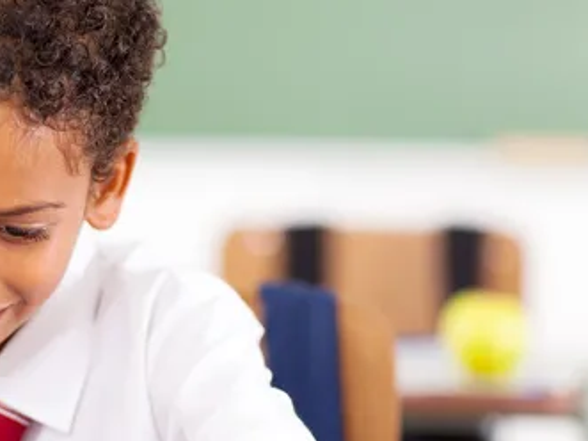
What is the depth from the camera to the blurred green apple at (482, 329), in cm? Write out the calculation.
Edges: (482, 289), (482, 380)
Real span across the view ≈ 11.0 cm
Apparent span = 380 − 289 = 91 px
Focal length ≈ 2630 px
Depth = focal length × real span ÷ apparent span = 2630 × 11.0 ÷ 91 = 317.9 cm
